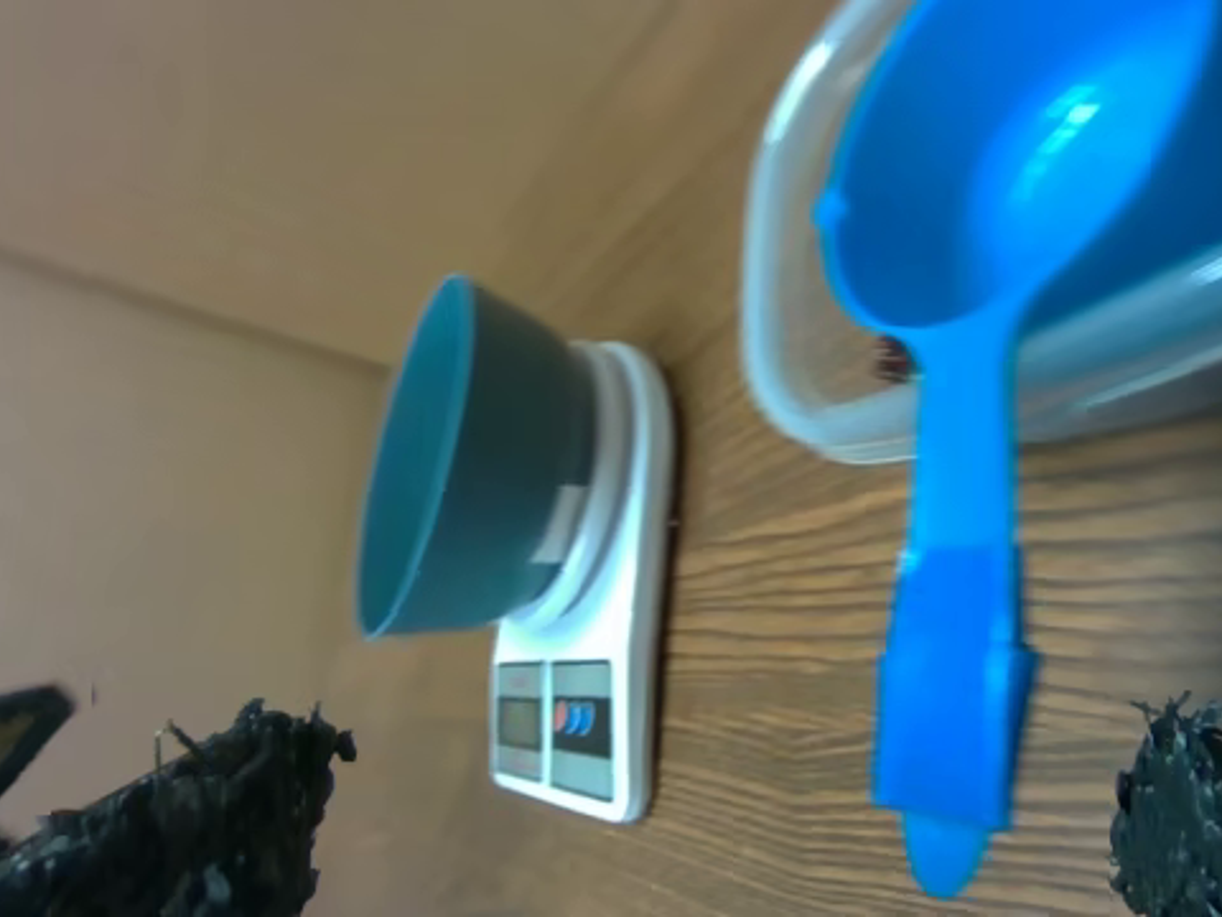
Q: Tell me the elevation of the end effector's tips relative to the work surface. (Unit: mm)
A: 118 mm.
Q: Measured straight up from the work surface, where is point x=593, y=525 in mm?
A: 34 mm.
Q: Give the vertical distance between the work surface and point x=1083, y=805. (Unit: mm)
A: 0 mm.
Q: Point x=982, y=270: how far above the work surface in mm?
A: 41 mm.
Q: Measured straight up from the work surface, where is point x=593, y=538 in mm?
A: 32 mm.
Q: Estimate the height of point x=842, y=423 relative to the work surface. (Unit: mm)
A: 73 mm.
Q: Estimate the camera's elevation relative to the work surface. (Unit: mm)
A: 176 mm.
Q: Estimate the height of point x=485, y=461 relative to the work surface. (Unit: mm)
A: 89 mm.
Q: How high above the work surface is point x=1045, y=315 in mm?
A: 76 mm.
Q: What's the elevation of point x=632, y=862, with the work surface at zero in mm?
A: 0 mm.
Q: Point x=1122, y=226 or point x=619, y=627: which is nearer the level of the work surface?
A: Point x=619, y=627.
